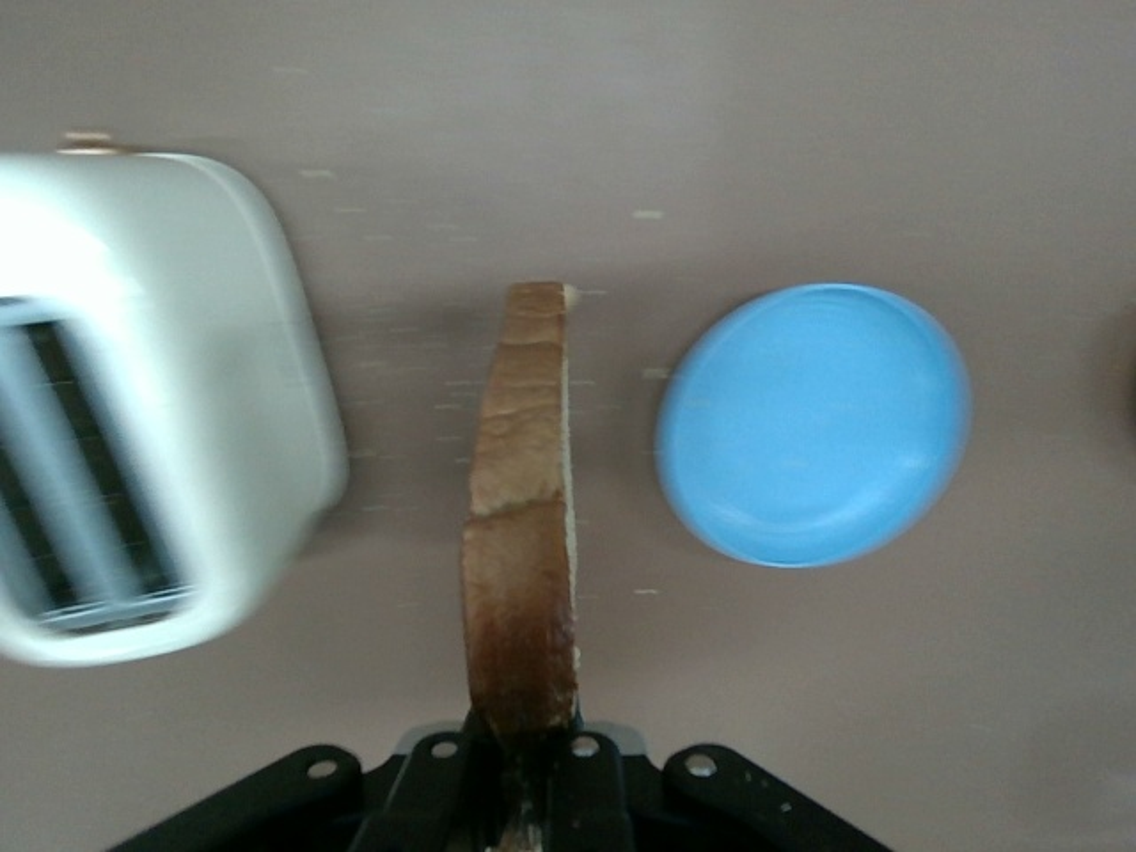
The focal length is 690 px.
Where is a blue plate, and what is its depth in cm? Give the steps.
Pixel: (812, 426)
Edge pixels: (812, 284), (812, 567)
Apparent size = 567 − 284 = 283 px
Actual size ≈ 19.9 cm
Distance from the camera = focal length × actual size / apparent size = 690 × 19.9 / 283 = 48.5 cm
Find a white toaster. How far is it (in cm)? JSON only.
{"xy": [153, 400], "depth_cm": 27.6}
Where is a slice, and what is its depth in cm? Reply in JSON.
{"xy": [526, 506], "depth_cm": 12.4}
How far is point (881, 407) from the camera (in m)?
0.465
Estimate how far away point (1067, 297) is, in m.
0.455
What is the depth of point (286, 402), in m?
0.375
